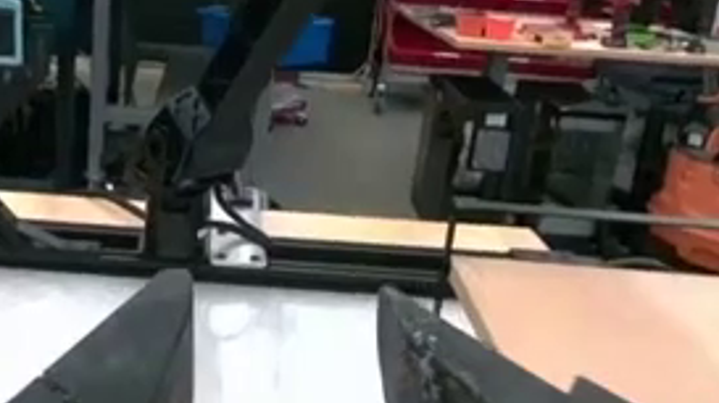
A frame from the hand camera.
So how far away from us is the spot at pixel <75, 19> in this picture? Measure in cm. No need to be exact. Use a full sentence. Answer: The z-distance from the camera to the spot at pixel <75, 19> is 258 cm.
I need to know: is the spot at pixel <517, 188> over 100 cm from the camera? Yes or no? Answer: yes
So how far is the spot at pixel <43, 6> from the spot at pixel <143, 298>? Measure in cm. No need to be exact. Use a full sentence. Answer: A string stretched from the spot at pixel <43, 6> to the spot at pixel <143, 298> would measure 269 cm.
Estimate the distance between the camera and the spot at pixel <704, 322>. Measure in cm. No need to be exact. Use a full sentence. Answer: The spot at pixel <704, 322> appears at a camera distance of 47 cm.
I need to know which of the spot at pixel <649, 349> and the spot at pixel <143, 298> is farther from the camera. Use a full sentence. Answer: Depth comparison of the spot at pixel <649, 349> and the spot at pixel <143, 298>: the farther is the spot at pixel <649, 349>.
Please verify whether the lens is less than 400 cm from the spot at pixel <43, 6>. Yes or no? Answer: yes
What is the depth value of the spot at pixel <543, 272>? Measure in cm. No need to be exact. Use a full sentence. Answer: The photo places the spot at pixel <543, 272> at a depth of 50 cm.
